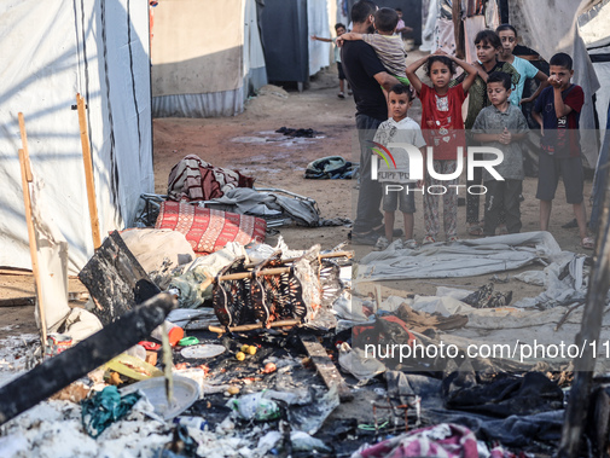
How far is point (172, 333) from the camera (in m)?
4.750
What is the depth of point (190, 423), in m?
3.613
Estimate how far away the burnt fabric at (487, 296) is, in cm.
514.8
